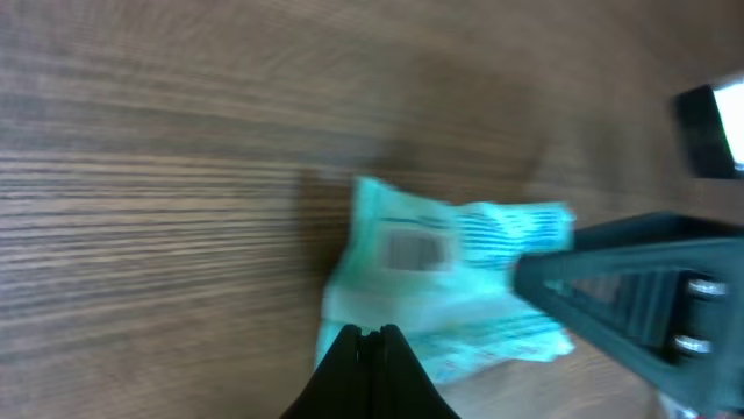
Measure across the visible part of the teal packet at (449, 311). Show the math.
True span ≈ 7.5 cm
Opposite edges: (440, 384), (464, 205)
Span in pixels = √((464 - 440)² + (384 - 205)²) = 181 px
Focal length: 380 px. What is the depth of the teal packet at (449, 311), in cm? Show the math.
Depth = focal length · true span / span in pixels = 380 · 7.5 / 181 = 15.7 cm
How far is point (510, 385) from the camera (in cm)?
19.9
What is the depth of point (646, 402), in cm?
30.1
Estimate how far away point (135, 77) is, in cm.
10.3
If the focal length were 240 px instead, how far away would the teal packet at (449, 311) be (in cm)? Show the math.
Depth = focal length · true span / span in pixels = 240 · 7.5 / 181 = 9.9 cm
